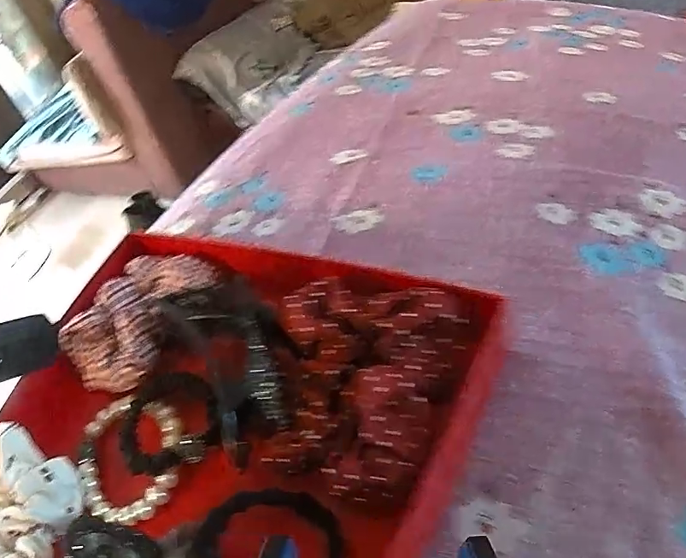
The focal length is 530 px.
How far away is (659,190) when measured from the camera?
0.901 ft

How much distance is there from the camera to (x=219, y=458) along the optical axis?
219mm

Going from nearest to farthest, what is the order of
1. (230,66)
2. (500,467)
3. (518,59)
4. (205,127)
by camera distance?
1. (500,467)
2. (518,59)
3. (230,66)
4. (205,127)

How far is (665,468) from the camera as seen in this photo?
0.546 feet

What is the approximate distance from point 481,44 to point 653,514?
17.94 inches

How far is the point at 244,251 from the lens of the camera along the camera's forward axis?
26.4cm

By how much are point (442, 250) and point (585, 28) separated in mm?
377

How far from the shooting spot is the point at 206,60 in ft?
5.110

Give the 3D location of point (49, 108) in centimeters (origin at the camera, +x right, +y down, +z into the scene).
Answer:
(-163.2, -106.1, 254.4)

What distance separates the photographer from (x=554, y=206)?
285 mm

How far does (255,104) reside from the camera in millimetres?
1502

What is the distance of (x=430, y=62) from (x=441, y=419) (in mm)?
384

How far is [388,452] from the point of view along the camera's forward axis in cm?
17.6

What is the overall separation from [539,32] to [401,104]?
0.662ft

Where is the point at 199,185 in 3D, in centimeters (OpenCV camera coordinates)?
(-11.2, -7.8, 40.4)

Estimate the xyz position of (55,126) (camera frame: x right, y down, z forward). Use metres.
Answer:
(-1.362, -0.813, 2.205)

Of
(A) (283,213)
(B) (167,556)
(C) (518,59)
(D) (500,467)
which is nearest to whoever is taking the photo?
(B) (167,556)

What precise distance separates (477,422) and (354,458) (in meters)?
0.057

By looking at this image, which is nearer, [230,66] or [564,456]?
[564,456]

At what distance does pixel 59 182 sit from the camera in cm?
248.5

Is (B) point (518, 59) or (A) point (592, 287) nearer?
(A) point (592, 287)

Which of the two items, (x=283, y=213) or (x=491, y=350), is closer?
(x=491, y=350)

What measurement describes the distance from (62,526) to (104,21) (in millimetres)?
1627
